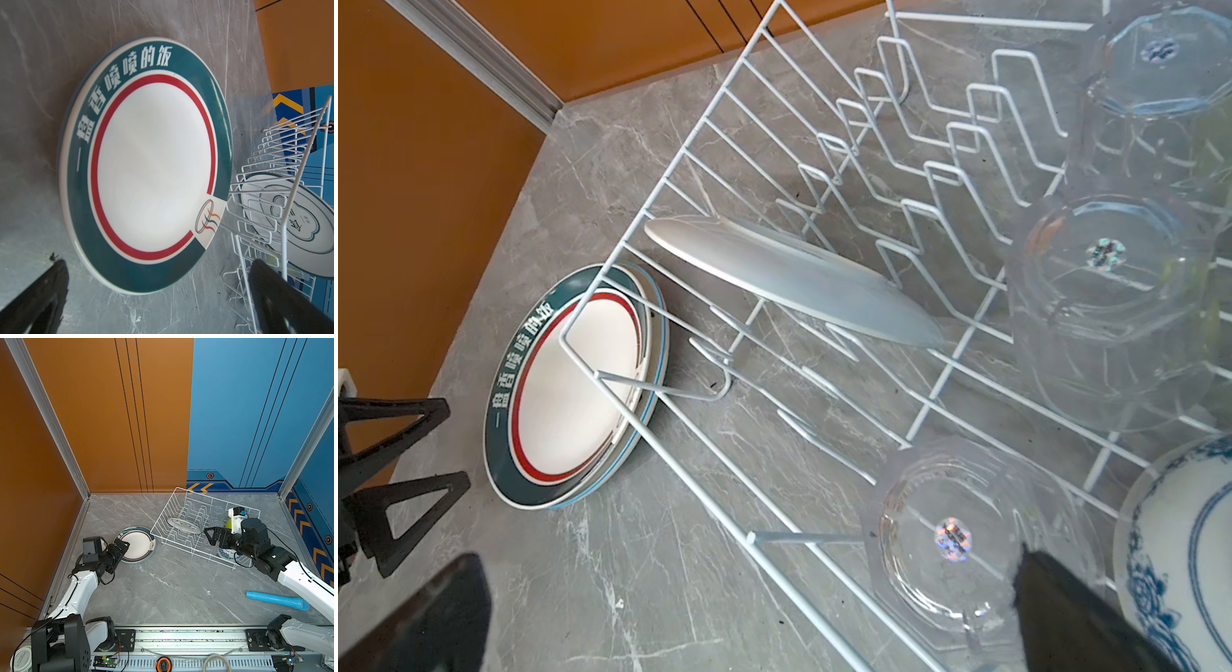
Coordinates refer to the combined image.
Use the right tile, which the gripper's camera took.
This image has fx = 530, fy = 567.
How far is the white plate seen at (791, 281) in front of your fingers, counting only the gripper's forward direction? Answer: Ignoring sideways offset, the white plate seen at (791, 281) is ahead of the fingertips along the tool axis by 5.4 inches.
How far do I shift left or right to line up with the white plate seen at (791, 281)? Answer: The lateral move that lines the hand up with the white plate seen at (791, 281) is 0.8 inches right.
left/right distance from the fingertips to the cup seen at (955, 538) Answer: Compared with the fingertips, the cup seen at (955, 538) sits off to the side by 3.0 inches right.
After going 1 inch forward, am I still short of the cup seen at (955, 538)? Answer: yes
